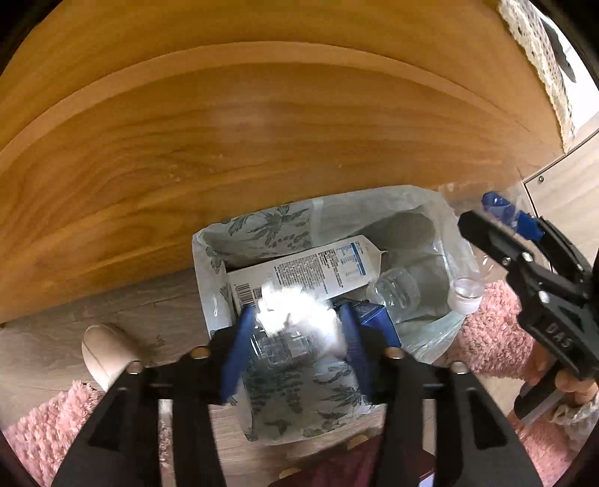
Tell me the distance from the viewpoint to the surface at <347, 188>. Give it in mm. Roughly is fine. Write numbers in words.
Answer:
One hundred ninety-one millimetres
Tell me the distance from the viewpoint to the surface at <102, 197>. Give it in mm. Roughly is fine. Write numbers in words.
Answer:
Eighty-seven millimetres
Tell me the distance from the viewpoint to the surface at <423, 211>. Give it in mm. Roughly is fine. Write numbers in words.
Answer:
Two hundred thirty-five millimetres
